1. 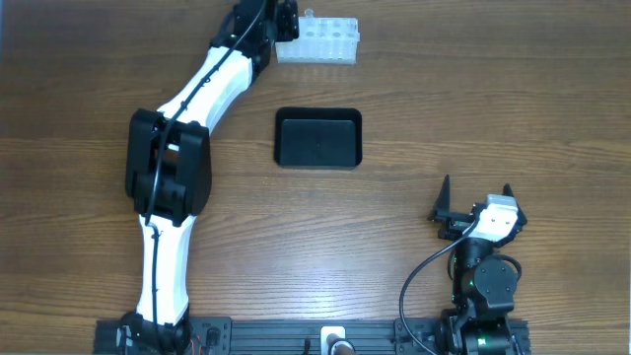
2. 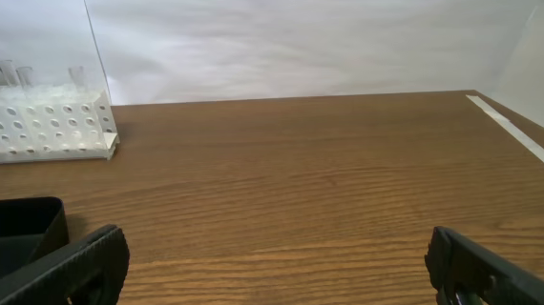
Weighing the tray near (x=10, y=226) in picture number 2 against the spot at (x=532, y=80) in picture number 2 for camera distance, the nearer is the tray near (x=10, y=226) in picture number 2.
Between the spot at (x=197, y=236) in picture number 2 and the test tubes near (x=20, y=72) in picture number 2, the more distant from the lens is the test tubes near (x=20, y=72) in picture number 2.
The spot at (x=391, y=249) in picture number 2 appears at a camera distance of 32 centimeters.
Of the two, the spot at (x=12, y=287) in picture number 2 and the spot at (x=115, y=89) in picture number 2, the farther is the spot at (x=115, y=89) in picture number 2.
